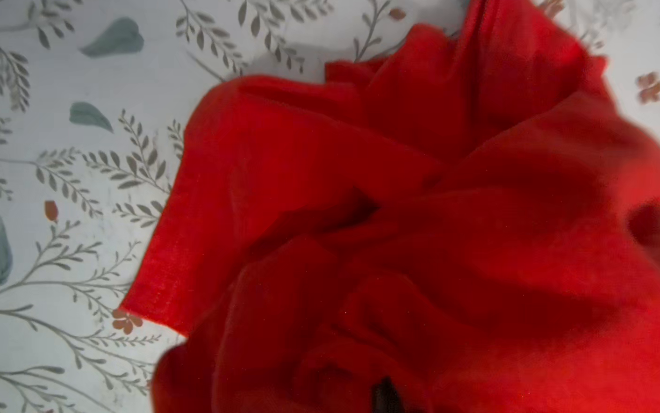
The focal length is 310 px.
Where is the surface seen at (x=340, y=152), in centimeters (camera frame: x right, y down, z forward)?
(0.5, -2.1, 12.9)

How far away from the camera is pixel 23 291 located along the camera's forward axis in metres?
0.179

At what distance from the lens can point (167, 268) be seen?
0.161 meters

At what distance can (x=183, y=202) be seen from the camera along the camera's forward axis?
155mm

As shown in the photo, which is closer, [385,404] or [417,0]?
[385,404]

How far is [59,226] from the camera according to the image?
6.99 inches

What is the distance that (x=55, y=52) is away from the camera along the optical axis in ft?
0.583

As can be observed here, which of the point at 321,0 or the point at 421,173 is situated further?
the point at 321,0

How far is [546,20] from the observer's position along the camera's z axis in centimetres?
13.0

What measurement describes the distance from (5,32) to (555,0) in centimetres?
29.0

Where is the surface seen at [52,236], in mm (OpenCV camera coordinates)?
(-138, 14, 178)

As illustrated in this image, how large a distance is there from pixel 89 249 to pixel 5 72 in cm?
9.4

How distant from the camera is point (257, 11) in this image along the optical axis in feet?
0.558

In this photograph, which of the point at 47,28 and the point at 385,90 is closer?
the point at 385,90

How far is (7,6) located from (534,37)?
25.9 cm

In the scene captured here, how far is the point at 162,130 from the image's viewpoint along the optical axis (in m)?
0.174

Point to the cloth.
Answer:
(477, 210)

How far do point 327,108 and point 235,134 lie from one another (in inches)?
1.57
